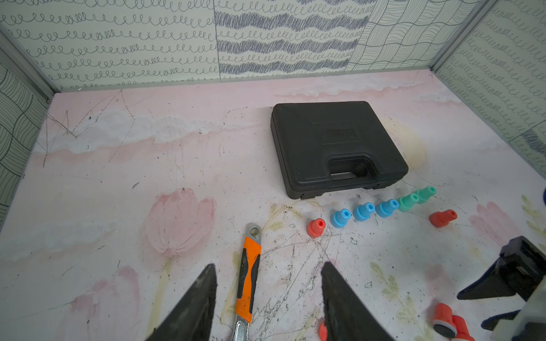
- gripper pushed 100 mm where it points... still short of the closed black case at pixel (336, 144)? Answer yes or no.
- Yes
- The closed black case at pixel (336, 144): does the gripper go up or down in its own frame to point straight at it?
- For pointing at the closed black case at pixel (336, 144), the required vertical shift in the gripper's own frame is down.
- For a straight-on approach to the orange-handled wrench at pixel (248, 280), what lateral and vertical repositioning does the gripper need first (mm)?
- Move the gripper 30 mm to the left and 174 mm down.
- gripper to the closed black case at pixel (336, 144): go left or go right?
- Hmm, right.
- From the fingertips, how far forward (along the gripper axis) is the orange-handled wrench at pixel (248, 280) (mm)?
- 114 mm forward.
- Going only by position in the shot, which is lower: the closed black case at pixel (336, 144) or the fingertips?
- In the shot, the fingertips appear lower than the closed black case at pixel (336, 144).
